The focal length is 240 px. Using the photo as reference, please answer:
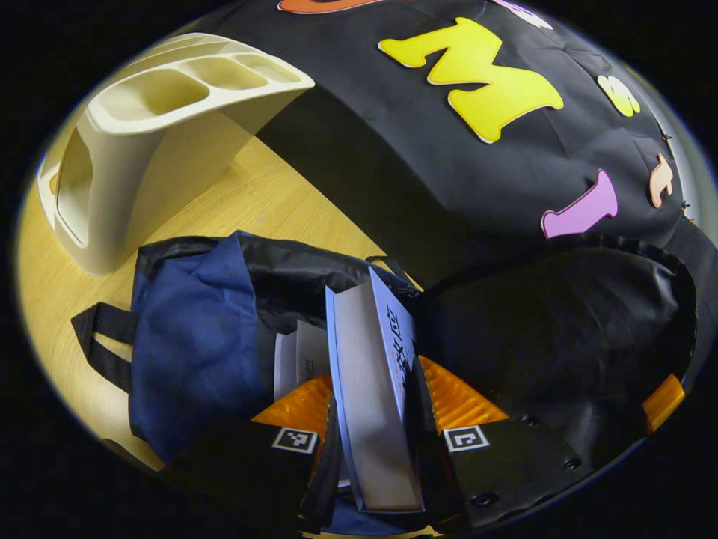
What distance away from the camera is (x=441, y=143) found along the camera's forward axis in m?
0.360

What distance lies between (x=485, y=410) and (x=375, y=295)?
0.321ft

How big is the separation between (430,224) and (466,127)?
0.240m

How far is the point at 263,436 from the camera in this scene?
2.31 inches

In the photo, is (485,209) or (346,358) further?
(485,209)

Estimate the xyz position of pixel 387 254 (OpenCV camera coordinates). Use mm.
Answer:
(63, -40, 533)

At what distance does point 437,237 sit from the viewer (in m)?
0.473

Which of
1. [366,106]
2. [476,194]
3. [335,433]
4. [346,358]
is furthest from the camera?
[476,194]

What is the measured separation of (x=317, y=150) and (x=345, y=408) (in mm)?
444

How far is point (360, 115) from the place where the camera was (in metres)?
0.338

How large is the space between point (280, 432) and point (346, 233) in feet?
1.356

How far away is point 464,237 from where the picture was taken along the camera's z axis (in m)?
0.458

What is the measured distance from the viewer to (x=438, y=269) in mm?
530

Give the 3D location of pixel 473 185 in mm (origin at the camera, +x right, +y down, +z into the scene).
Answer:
(216, -185, 389)

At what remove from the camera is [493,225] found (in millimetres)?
426

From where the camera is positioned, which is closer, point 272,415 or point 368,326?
point 272,415

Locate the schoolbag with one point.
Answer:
(200, 337)

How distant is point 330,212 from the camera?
1.458ft
